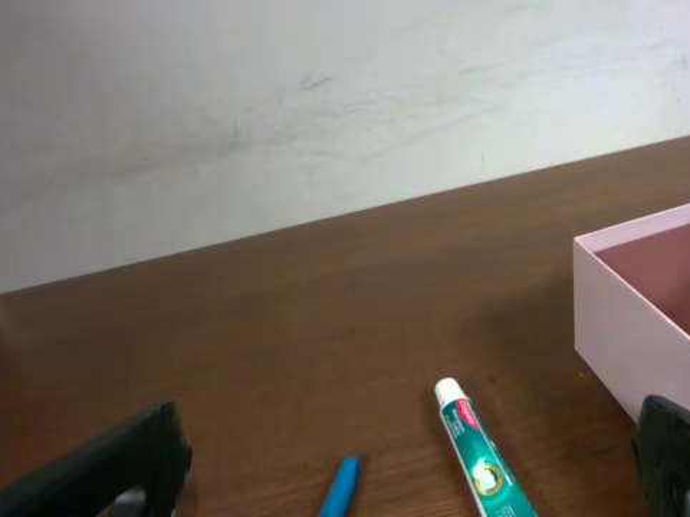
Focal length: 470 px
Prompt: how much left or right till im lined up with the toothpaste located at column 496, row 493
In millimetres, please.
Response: The lateral offset of the toothpaste located at column 496, row 493 from the gripper fingertips is 42 mm to the right.

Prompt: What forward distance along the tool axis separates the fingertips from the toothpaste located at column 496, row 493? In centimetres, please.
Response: The forward offset of the toothpaste located at column 496, row 493 from the gripper's fingertips along the gripper's pointing direction is 8.9 cm.

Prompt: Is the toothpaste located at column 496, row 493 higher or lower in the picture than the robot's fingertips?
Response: The toothpaste located at column 496, row 493 is lower in the picture.

